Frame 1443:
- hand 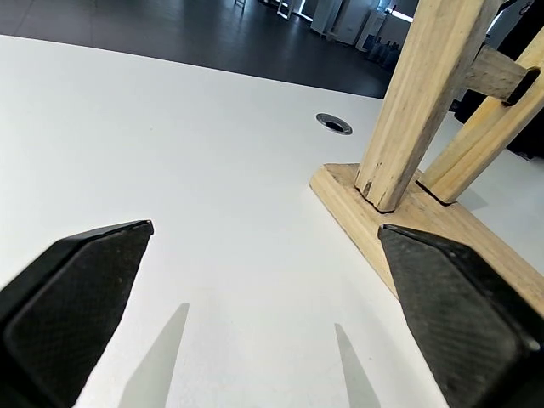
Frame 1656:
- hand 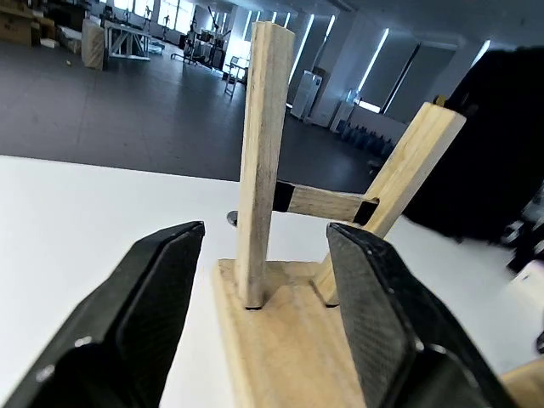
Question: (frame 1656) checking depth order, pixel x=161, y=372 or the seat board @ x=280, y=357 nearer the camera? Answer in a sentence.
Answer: Pixel x=161, y=372 is in front.

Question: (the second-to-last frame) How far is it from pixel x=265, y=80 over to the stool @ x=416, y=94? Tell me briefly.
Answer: Close to 298 mm.

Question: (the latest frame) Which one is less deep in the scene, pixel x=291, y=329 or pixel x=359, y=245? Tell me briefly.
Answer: pixel x=359, y=245

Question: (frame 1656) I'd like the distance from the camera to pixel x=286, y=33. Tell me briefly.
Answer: 133 mm.

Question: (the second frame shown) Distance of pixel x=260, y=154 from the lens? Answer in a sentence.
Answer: It's about 165 mm away.

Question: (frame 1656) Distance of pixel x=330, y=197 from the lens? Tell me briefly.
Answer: Roughly 206 mm.

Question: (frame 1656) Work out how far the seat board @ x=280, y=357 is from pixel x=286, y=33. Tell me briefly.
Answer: Just about 210 mm.

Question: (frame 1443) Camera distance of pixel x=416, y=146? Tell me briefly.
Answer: Close to 184 mm.

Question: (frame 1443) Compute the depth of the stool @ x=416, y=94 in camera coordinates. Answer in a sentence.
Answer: It's 174 mm away.

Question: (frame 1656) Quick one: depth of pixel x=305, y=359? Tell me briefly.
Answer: About 201 mm from the camera.

